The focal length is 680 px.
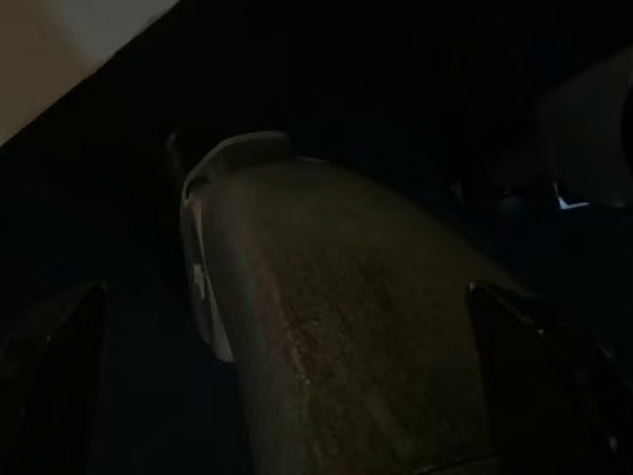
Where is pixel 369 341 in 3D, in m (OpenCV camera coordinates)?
(0.010, 0.020, 0.130)

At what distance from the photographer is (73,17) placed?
0.557m

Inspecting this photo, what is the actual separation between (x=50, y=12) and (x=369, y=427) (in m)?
0.541

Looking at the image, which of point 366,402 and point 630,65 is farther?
point 630,65

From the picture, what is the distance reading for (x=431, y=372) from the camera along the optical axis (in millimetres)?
124

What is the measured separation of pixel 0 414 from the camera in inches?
2.77

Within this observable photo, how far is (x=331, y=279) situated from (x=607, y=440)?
77 mm

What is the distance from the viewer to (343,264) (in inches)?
5.96

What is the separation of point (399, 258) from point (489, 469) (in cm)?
5.7

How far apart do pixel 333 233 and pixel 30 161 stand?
0.482 m

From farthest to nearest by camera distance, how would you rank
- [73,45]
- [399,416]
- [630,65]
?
[73,45] → [630,65] → [399,416]

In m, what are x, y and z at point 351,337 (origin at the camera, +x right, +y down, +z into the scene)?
(0.006, 0.019, 0.132)

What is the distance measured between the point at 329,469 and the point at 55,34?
53.9 centimetres

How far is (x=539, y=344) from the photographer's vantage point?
0.091 meters

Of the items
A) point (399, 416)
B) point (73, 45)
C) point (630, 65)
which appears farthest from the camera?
point (73, 45)

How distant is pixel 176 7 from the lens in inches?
22.80

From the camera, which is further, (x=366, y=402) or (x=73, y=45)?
(x=73, y=45)

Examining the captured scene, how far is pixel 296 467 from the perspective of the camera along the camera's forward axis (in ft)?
0.386

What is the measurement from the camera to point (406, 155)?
2.085 feet

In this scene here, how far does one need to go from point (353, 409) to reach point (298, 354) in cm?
1.8

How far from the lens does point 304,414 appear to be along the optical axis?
12.3 centimetres

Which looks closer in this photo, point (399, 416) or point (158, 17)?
point (399, 416)

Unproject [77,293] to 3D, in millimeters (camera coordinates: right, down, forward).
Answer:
(-37, 9, 101)
